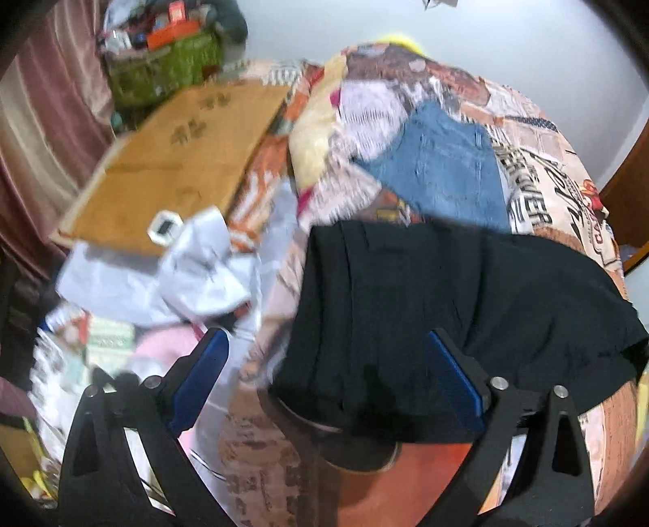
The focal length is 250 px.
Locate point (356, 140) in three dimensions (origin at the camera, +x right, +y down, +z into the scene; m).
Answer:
(0.049, -0.194, 0.365)

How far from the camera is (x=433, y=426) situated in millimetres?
137

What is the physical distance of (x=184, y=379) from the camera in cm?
6.7

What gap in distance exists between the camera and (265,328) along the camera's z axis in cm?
22.1

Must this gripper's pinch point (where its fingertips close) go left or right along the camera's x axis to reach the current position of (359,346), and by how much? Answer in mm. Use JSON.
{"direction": "right", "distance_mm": 26}

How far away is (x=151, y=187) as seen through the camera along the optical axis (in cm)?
31.3

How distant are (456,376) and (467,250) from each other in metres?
0.192

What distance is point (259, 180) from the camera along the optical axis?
15.02 inches

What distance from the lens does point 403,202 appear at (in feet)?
0.964

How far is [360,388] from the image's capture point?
16.6cm

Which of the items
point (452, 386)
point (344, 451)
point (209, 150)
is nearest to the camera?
point (452, 386)

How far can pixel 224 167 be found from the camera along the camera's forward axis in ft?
1.118

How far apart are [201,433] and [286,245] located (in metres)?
0.218

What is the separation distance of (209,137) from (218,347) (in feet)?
1.367

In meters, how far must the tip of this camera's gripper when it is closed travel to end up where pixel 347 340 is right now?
0.065

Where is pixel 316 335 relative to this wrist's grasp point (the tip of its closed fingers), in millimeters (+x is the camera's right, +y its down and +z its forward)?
(-7, 25, 66)

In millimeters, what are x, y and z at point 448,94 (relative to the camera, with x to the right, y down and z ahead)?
(297, -405, 451)

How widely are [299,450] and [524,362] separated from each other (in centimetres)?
20.1

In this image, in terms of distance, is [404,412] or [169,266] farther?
[169,266]

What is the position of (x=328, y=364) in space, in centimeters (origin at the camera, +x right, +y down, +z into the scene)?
(0.2, 8.0, 18.1)

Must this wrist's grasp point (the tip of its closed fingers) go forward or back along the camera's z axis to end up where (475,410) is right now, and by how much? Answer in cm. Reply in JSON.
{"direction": "back", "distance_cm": 7.2}

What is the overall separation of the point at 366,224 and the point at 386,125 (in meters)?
0.265

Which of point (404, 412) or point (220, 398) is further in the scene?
point (220, 398)

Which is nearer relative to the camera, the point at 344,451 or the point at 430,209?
the point at 344,451

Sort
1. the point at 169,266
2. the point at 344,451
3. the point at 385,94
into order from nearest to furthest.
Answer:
the point at 344,451, the point at 169,266, the point at 385,94

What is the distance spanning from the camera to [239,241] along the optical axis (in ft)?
1.104

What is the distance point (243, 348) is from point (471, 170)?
0.422m
